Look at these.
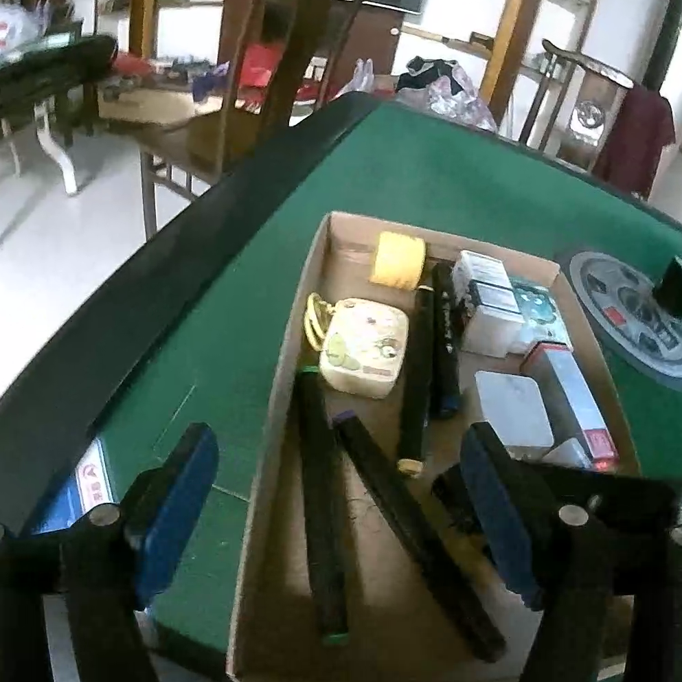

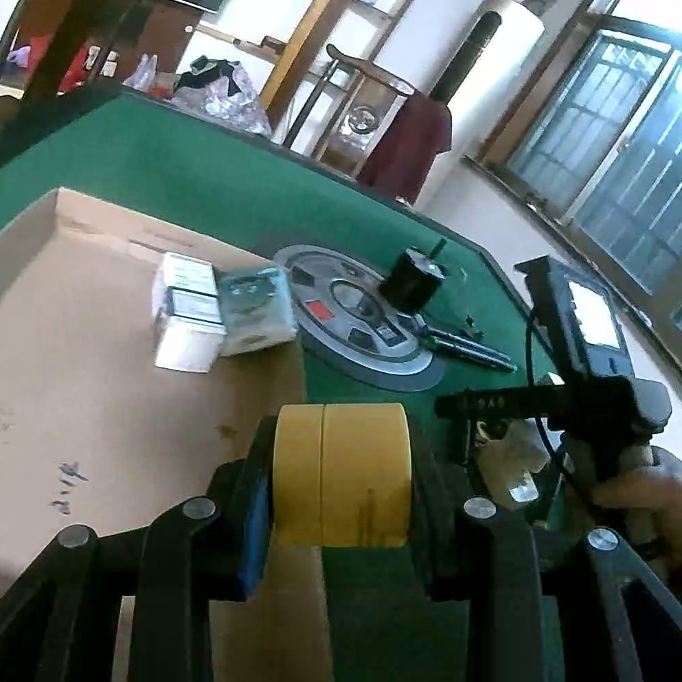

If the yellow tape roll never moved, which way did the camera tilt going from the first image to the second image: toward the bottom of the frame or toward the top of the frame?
Toward the top of the frame.
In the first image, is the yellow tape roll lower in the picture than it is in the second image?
No.
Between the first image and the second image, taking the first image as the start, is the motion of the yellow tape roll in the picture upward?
No.
